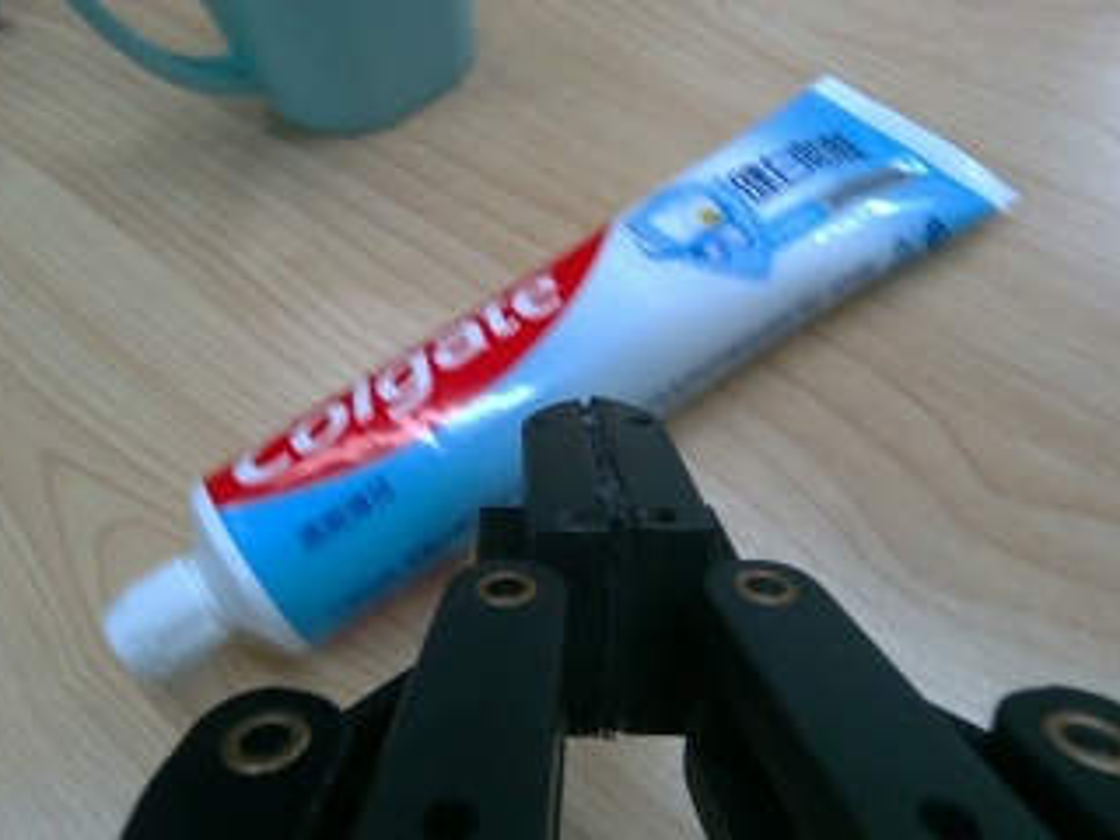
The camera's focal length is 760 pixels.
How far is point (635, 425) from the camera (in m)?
0.103
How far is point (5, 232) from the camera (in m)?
0.232
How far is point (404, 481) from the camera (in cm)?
13.4
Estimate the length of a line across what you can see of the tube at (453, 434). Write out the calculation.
Actual size ≈ 21.5 cm
Endpoints: (112, 649), (930, 134)
Apparent size = √((930 − 112)² + (649 − 134)²) = 967 px
